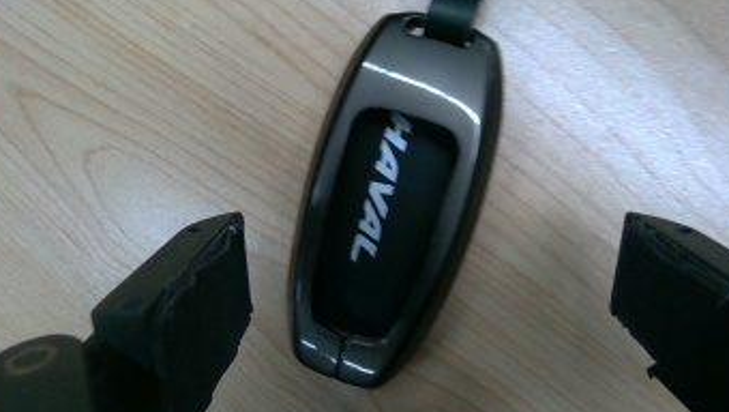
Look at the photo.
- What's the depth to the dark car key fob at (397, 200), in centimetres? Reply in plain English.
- Measured from the camera, the dark car key fob at (397, 200) is 11.4 centimetres away.
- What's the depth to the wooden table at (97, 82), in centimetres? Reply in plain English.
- Measured from the camera, the wooden table at (97, 82) is 13.9 centimetres away.
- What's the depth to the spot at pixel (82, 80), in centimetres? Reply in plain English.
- Measured from the camera, the spot at pixel (82, 80) is 14.0 centimetres away.
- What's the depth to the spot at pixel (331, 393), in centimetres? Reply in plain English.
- Measured from the camera, the spot at pixel (331, 393) is 13.1 centimetres away.
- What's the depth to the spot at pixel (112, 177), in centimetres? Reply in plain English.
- Measured from the camera, the spot at pixel (112, 177) is 14.0 centimetres away.
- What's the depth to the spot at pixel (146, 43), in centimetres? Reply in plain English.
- Measured from the camera, the spot at pixel (146, 43) is 13.6 centimetres away.
